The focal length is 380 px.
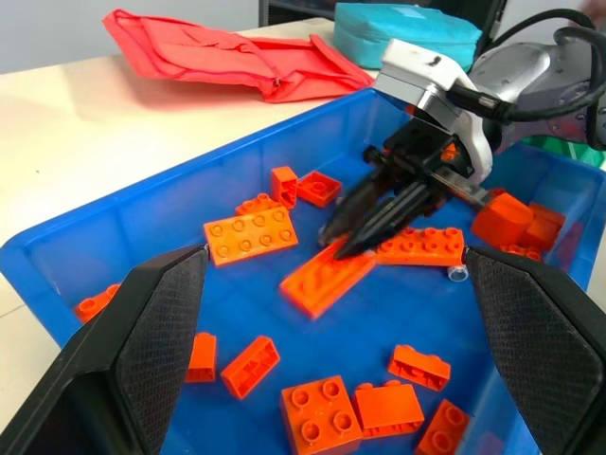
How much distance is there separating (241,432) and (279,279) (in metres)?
0.098

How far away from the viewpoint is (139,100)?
446mm

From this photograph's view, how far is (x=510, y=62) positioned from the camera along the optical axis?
0.240m

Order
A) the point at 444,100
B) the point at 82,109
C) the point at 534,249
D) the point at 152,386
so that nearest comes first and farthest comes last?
the point at 152,386 < the point at 444,100 < the point at 534,249 < the point at 82,109

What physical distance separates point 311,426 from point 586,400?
0.425 feet

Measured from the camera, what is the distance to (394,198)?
0.238 metres

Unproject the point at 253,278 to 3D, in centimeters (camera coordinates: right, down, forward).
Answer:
(-3.2, 3.2, 24.8)

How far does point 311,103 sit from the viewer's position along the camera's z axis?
0.494 metres

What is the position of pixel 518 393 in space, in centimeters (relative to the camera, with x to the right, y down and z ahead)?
(4.5, 3.4, 7.6)

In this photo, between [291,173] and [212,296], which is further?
[291,173]

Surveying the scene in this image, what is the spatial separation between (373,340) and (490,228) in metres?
0.143

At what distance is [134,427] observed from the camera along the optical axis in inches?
2.38

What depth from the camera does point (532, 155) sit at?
12.45 inches

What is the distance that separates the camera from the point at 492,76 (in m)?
0.239

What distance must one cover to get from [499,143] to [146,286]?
0.257 metres

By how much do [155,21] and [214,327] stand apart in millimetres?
475

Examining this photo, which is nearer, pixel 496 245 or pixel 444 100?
pixel 444 100

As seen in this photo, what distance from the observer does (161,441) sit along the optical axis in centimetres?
6.7

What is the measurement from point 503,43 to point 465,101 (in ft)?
0.465

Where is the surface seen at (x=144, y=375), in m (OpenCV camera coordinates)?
(-0.027, 0.025, 0.063)

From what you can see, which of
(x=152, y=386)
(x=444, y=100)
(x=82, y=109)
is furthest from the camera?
(x=82, y=109)

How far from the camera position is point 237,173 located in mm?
272

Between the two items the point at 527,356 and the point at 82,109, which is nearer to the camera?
the point at 527,356
